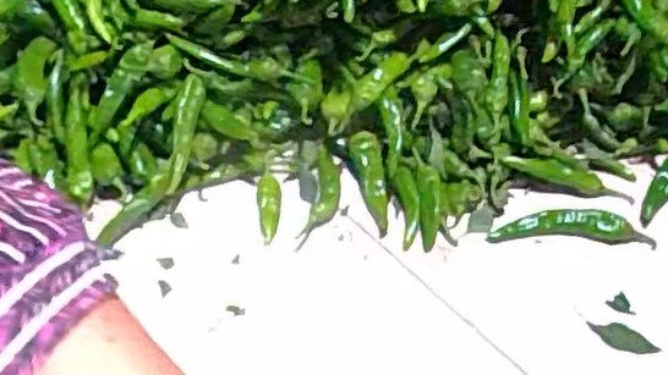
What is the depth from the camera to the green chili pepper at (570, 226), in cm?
87.0
